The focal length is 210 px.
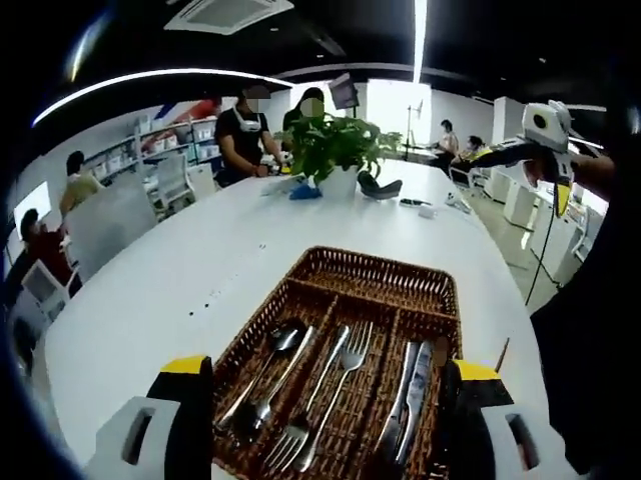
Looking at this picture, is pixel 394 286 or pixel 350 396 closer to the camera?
pixel 350 396

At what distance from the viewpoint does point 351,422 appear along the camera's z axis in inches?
6.84

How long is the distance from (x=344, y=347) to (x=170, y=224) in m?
0.70

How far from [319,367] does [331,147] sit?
1.887ft

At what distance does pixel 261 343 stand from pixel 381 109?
5127 mm

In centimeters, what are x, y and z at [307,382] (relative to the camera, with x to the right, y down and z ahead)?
(-2.7, 14.6, 21.5)

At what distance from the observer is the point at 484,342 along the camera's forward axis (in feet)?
0.83

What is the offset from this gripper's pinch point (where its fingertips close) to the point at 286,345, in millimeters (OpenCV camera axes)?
(-55, 64, 129)

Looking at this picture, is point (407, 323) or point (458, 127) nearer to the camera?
point (407, 323)

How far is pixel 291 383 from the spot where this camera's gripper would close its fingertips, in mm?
130

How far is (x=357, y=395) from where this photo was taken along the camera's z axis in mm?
202

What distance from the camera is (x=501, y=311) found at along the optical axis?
297 millimetres

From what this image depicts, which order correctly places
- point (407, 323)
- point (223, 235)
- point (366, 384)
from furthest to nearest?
point (223, 235) → point (407, 323) → point (366, 384)

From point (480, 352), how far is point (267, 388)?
0.30 meters

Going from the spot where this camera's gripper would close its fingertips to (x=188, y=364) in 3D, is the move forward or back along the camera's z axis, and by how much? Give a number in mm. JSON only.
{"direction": "back", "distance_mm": 47}

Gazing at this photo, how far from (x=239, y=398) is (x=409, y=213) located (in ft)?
2.12

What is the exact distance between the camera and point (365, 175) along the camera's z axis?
72.5 cm

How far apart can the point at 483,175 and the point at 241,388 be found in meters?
5.13

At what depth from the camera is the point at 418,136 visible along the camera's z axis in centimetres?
382.1

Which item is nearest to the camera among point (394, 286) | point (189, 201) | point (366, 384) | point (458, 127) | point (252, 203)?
point (366, 384)

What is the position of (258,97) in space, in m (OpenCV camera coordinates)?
(-0.459, -1.014, 0.992)

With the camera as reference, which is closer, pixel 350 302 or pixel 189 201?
pixel 350 302

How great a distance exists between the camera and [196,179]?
84.81 inches

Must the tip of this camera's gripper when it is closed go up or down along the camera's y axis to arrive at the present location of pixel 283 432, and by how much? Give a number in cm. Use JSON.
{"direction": "down", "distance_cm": 13.2}

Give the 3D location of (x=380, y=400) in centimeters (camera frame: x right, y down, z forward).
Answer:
(5.5, 16.3, 19.5)

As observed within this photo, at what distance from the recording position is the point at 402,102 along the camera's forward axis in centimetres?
357.5

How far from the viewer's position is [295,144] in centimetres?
60.4
